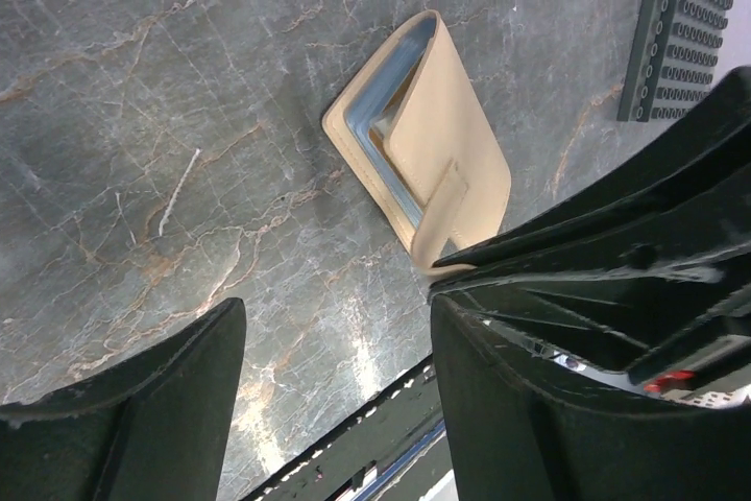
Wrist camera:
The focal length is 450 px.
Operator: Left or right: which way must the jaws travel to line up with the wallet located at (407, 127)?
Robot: Right.
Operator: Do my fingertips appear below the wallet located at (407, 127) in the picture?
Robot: Yes.
